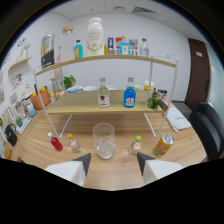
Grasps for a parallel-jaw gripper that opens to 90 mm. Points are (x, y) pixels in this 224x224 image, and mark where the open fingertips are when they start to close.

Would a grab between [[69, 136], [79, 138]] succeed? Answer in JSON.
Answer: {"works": false, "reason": "slips"}

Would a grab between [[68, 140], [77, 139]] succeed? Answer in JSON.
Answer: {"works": true}

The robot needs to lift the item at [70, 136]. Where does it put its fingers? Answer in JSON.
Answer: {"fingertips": [[67, 139], [77, 142]]}

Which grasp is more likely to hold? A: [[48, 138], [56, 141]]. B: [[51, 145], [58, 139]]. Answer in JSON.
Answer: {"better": "A", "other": "slips"}

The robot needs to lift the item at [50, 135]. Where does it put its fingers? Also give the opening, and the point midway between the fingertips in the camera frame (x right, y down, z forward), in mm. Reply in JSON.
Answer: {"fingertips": [[49, 141], [56, 136]], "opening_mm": 41, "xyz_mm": [-241, 108, 283]}

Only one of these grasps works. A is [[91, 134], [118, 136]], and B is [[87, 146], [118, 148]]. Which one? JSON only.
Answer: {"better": "A", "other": "slips"}

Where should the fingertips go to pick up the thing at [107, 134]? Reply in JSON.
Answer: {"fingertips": [[90, 137], [117, 134]]}

